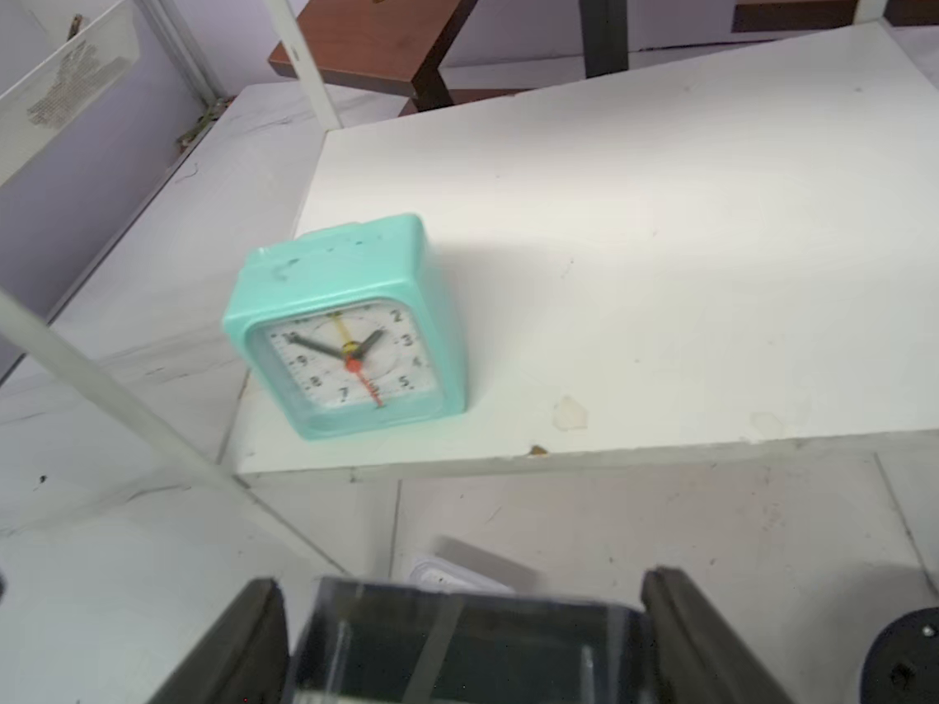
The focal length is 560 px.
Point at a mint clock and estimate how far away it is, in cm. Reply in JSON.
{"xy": [339, 322], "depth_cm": 17.0}
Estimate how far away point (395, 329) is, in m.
0.173
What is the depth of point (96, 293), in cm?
57.5
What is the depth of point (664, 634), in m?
0.076
